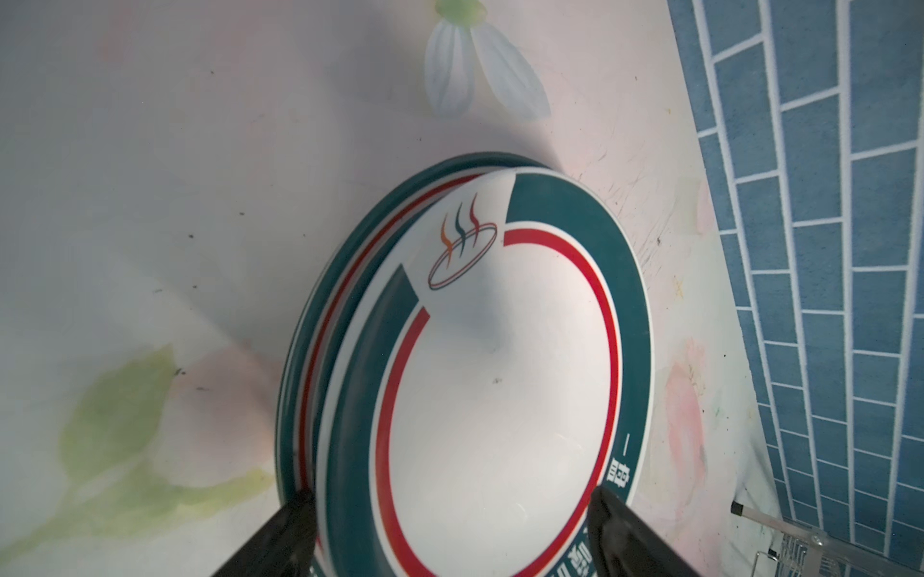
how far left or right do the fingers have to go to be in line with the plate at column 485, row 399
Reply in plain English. I'd say 0.6 in right.
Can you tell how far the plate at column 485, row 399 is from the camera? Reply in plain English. Depth: 5.5 in.
